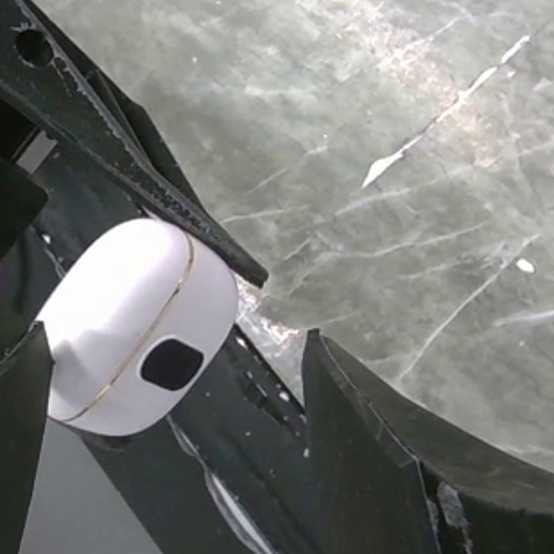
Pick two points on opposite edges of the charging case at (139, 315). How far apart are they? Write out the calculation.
Actual size: about 5.3 cm
Edges: (61, 420), (196, 241)
Apparent size = sqrt((196 - 61)^2 + (420 - 241)^2) = 224 px
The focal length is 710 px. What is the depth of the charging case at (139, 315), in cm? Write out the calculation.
Depth = focal length * actual size / apparent size = 710 * 5.3 / 224 = 16.8 cm
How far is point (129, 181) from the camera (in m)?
0.17
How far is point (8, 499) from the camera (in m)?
0.12
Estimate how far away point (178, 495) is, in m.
0.40
